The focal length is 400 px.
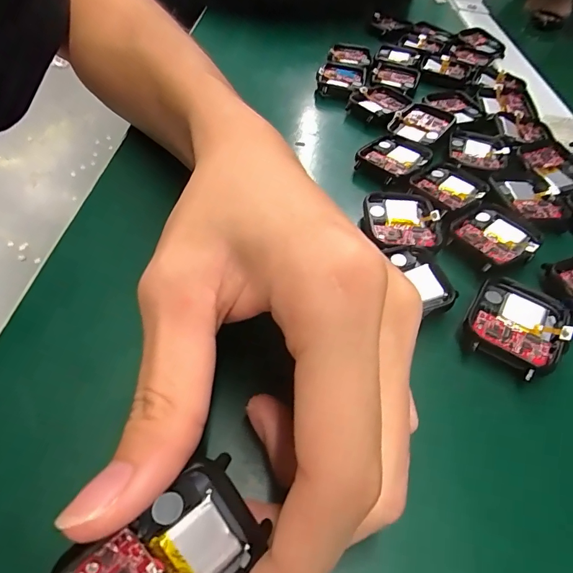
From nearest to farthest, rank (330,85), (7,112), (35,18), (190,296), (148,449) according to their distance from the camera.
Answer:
(148,449) < (190,296) < (35,18) < (7,112) < (330,85)

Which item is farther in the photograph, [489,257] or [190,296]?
[489,257]

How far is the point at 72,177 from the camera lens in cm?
140.8

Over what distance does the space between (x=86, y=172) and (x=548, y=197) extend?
62.20 inches

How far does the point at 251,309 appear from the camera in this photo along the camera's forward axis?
0.113 metres

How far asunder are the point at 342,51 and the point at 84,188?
138.0 centimetres

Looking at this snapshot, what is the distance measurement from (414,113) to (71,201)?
53.95 inches

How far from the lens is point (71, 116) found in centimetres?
153.2

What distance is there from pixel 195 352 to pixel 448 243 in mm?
147

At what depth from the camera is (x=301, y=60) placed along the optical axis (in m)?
0.361

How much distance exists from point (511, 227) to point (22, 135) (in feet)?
5.996

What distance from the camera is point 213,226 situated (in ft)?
0.397

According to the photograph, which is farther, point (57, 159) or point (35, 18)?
point (57, 159)

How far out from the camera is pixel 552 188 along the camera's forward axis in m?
0.234

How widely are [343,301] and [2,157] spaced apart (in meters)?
1.675

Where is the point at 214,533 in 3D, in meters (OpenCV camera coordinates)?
(-0.018, 0.062, 0.100)

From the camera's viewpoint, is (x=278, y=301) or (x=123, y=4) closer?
(x=278, y=301)

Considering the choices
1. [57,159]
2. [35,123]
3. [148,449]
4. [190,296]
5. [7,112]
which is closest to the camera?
[148,449]

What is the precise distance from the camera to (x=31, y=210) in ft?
4.376

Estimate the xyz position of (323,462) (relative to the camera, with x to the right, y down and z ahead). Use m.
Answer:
(0.008, 0.038, 0.085)

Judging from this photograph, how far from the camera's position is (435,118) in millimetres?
281

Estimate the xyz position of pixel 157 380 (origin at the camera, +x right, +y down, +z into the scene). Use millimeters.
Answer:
(-32, 24, 100)

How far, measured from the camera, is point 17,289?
1.117 metres
